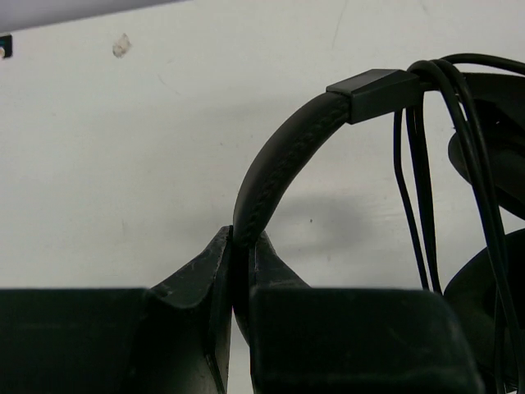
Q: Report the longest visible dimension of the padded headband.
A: Roughly 6.2 cm
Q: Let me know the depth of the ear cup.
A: Roughly 12.6 cm
